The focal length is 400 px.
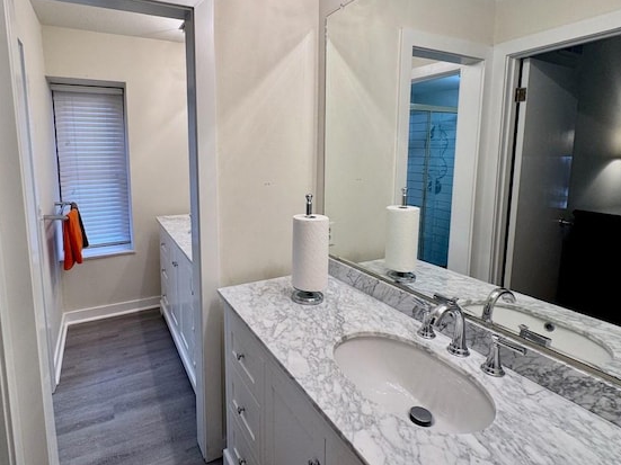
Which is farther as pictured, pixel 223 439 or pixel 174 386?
pixel 174 386

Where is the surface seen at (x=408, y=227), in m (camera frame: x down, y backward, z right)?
(-0.02, -1.51, 0.38)

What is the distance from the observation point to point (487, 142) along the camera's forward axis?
120 cm

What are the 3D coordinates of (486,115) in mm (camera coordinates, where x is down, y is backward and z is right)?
(-357, -1193, 537)

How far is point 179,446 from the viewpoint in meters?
1.99

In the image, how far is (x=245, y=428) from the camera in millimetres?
1536

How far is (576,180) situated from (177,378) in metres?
2.44

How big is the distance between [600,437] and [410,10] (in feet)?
4.62

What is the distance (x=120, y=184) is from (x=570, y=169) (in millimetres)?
3526

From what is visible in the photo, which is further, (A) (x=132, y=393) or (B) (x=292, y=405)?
(A) (x=132, y=393)

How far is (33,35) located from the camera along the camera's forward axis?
2.56 m

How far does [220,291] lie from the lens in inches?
67.0

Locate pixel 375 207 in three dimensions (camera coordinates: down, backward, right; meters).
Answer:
(-0.11, -1.70, 0.28)

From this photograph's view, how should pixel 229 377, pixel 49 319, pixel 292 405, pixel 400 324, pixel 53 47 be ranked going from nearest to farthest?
pixel 292 405
pixel 400 324
pixel 229 377
pixel 49 319
pixel 53 47

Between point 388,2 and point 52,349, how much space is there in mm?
2591

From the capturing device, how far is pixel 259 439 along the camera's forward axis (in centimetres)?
138

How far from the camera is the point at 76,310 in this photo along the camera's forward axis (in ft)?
11.1

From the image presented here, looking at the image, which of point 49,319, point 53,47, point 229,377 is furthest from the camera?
point 53,47

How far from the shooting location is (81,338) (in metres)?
3.10

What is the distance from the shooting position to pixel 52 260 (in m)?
2.71

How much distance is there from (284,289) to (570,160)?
115cm

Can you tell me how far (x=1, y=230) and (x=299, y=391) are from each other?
1128 mm
